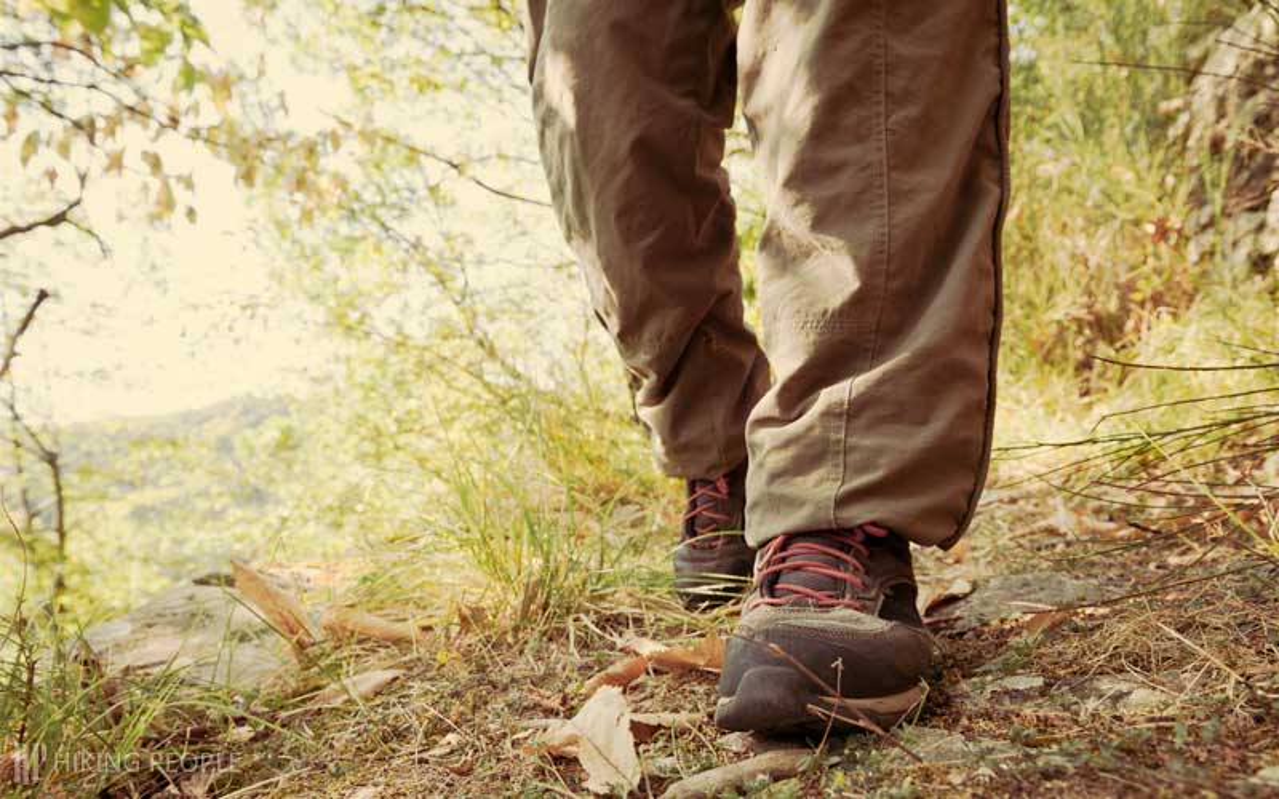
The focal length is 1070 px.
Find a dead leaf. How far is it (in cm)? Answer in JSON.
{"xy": [368, 627], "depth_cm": 84.3}
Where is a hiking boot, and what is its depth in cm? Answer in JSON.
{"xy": [827, 636], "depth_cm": 57.1}
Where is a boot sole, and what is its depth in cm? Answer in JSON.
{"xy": [804, 705], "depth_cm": 53.3}
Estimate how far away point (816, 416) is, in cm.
60.7
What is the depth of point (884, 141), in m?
0.594
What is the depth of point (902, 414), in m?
0.592
